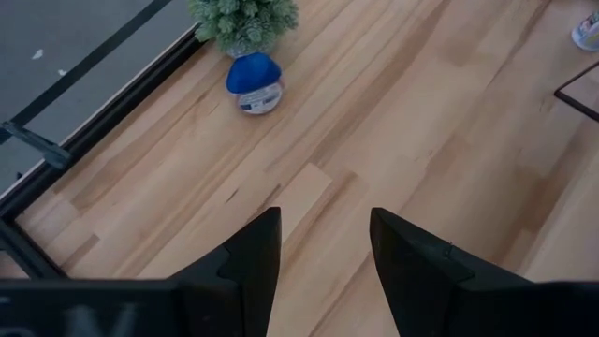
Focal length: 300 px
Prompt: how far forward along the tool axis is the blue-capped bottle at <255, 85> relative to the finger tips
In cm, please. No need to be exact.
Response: In the gripper's forward direction, the gap from the tips to the blue-capped bottle at <255, 85> measures 29 cm.

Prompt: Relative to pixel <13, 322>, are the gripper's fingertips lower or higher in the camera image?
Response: In the camera image, the gripper's fingertips appear higher than pixel <13, 322>.

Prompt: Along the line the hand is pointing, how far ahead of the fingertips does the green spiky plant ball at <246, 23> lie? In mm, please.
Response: The axial distance from the jaws to the green spiky plant ball at <246, 23> is 315 mm.

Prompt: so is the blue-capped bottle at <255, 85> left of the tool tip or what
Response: Yes.

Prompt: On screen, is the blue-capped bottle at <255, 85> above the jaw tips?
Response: Yes.

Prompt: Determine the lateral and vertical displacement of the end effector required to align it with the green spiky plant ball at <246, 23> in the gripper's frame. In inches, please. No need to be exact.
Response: To line the gripper up with the green spiky plant ball at <246, 23> in its own frame, it should move 3 in left and 4 in up.

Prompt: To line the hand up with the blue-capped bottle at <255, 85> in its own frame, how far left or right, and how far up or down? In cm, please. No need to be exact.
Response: To center the blue-capped bottle at <255, 85> on the tool axis, the gripper moves 7 cm left and 3 cm up.

